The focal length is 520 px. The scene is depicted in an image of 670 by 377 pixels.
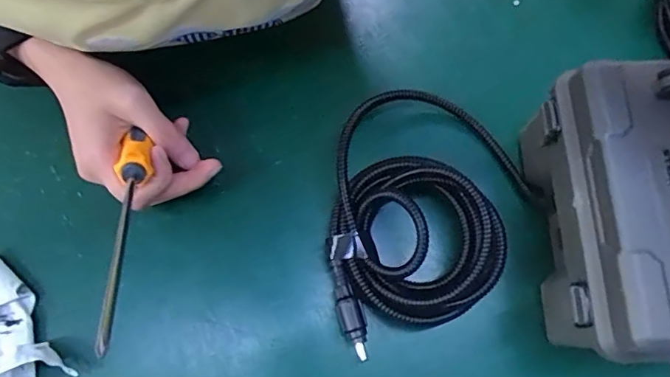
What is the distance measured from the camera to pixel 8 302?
0.347 meters

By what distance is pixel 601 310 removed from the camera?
11.06 inches

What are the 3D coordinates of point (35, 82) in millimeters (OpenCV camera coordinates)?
(-218, -77, 378)

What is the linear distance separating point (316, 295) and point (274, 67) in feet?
0.610

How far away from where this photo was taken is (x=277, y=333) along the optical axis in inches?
14.33

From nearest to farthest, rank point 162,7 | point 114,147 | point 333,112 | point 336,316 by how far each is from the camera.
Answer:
point 162,7 < point 114,147 < point 336,316 < point 333,112

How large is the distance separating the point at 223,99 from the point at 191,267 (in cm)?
13.3

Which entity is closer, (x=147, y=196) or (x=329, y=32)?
(x=147, y=196)

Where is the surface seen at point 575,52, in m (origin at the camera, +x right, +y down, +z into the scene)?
(0.196, -0.110, 0.424)

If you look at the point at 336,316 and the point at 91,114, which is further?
the point at 336,316

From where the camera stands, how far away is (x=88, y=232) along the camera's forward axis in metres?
0.378

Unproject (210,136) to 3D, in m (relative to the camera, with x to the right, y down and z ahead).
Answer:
(-0.094, -0.039, 0.395)

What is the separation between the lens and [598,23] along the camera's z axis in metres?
0.436

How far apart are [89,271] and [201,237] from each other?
0.082 metres

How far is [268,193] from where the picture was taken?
0.387m

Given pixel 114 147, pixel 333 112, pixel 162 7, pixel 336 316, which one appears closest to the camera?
pixel 162 7

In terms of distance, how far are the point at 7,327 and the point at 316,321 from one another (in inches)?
8.05

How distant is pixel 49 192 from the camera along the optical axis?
0.378 m

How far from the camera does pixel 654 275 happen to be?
264 mm

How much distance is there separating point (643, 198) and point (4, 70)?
41.5 cm

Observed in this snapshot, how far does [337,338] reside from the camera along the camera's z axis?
14.45 inches

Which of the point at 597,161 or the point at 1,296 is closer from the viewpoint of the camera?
the point at 597,161

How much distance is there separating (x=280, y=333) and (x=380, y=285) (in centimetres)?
8.1
